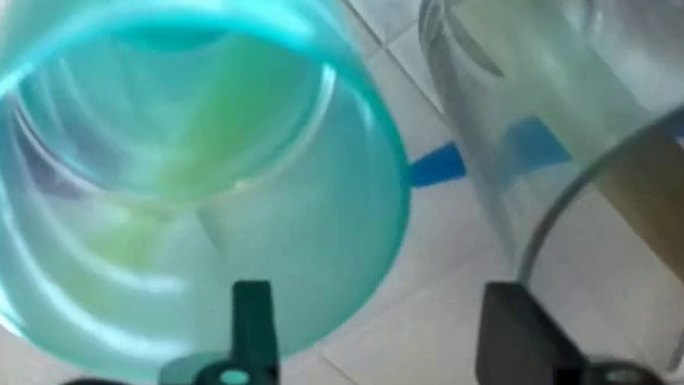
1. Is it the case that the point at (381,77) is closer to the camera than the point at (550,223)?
No.
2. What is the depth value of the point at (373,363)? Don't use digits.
Four hundred six millimetres.
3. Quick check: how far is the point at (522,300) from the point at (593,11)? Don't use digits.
Eighty-nine millimetres.
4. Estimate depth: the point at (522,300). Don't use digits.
One hundred sixty-four millimetres.
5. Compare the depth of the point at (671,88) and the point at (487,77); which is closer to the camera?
The point at (671,88).
